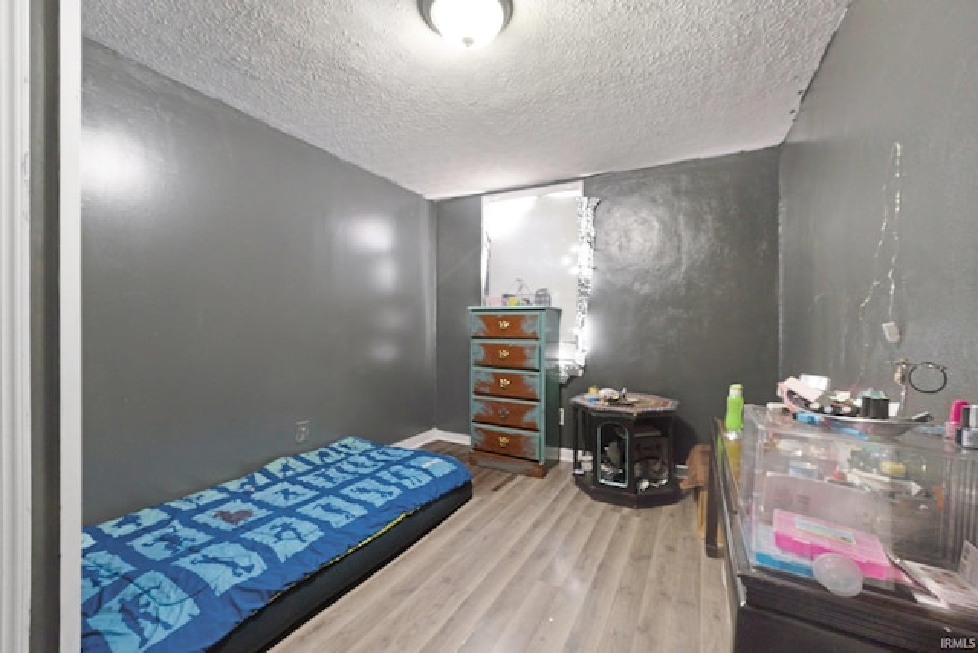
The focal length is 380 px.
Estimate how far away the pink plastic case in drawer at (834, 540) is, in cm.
62.1
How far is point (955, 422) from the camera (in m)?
0.689
